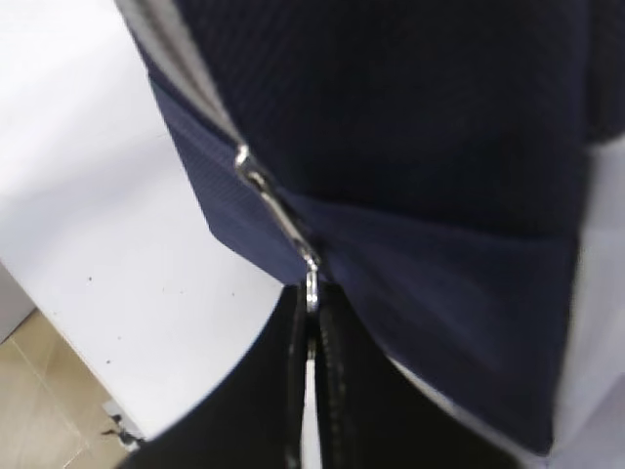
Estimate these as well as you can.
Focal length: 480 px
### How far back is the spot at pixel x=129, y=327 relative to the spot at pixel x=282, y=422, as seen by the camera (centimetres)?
13.0 cm.

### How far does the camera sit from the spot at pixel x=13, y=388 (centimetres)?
98.9 cm.

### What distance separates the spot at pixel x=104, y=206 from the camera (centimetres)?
24.1 cm.

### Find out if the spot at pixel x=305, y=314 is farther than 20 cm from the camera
No.

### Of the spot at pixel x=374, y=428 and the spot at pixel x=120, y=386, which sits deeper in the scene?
The spot at pixel x=120, y=386.

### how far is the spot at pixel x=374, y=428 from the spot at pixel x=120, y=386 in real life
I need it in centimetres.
14.7 cm.

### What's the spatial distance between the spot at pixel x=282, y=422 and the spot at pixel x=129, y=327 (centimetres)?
14.9 cm.

